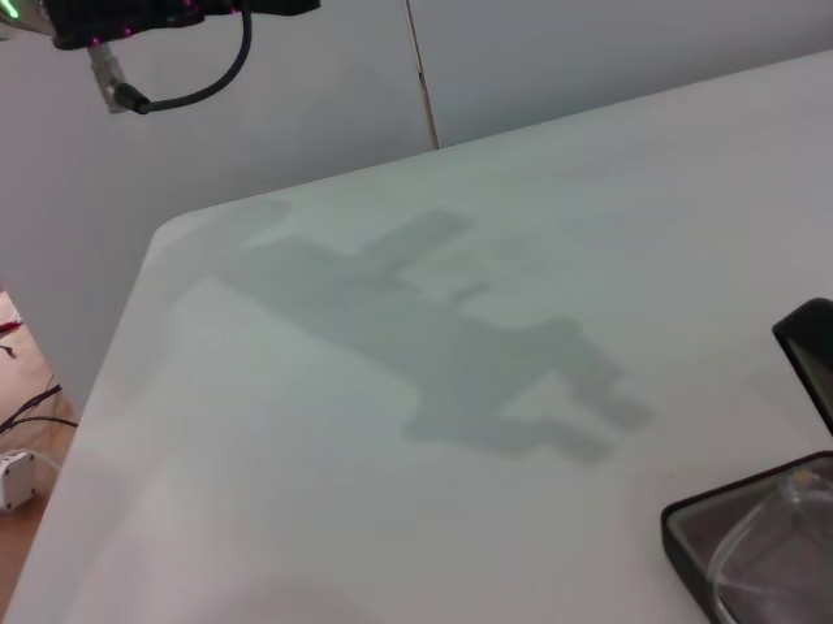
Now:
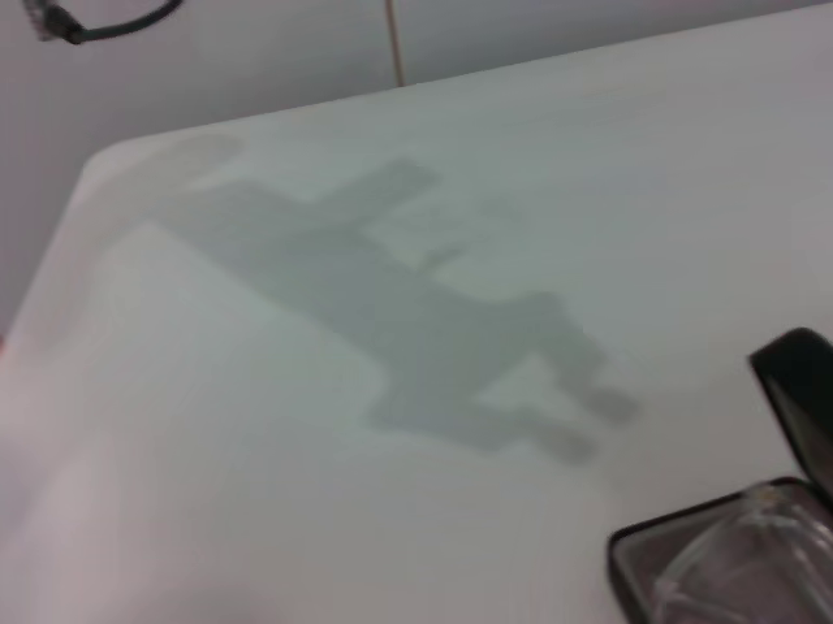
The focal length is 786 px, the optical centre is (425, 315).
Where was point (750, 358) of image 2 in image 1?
[773, 329]
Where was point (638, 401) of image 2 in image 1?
[678, 400]
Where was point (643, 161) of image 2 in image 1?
[670, 196]
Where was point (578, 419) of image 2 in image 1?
[623, 418]
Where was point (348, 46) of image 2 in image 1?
[388, 114]
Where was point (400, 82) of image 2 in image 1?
[435, 146]
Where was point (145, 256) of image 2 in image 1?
[213, 306]
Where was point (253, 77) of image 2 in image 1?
[303, 147]
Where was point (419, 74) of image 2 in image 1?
[455, 137]
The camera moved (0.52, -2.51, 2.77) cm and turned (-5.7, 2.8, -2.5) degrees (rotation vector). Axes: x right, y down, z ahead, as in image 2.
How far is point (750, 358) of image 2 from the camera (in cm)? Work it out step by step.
Same point in image 1: (773, 329)
Lens distortion: small
Corrected for the turn = (773, 329) rotated by (5.7, -2.8, 2.5) degrees = (729, 265)
Disparity in y = 265 - 358 = -93 px
Pixels from centre = 265 - 315 = -50 px
Depth = (focal length * move down - pixels from centre * move ahead) / disparity = (786 * (-2.51) - (-50) * 2.77) / (-93) = (-1972.86 - (-138.5)) / (-93) = -1834.36 / (-93) = 19.7 cm
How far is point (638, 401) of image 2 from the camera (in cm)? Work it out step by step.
Same point in image 1: (678, 400)
Lens distortion: small
Corrected for the turn = (678, 400) rotated by (5.7, -2.8, 2.5) degrees = (633, 331)
Disparity in y = 331 - 401 = -70 px
Pixels from centre = 331 - 315 = 16 px
Depth = (focal length * move down - pixels from centre * move ahead) / disparity = (786 * (-2.51) - 16 * 2.77) / (-70) = (-1972.86 - 44.32) / (-70) = -2017.18 / (-70) = 28.8 cm
